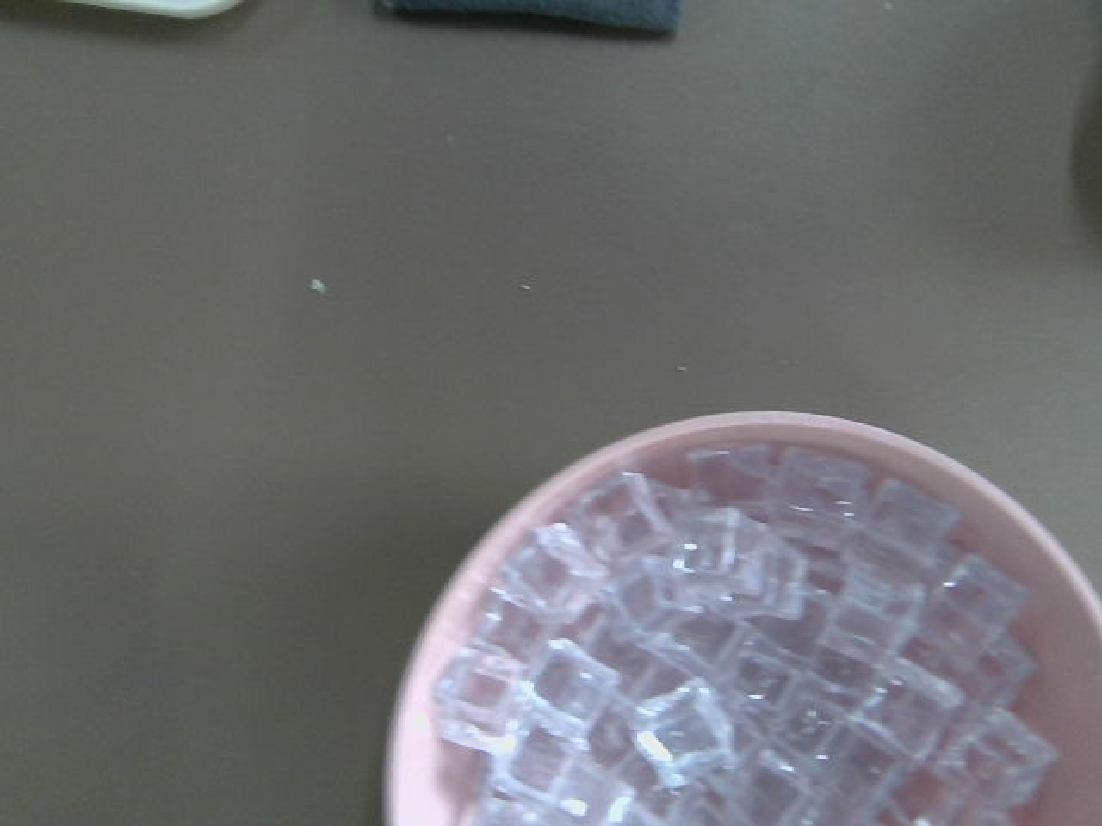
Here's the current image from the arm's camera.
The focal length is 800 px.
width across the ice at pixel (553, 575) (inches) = 1
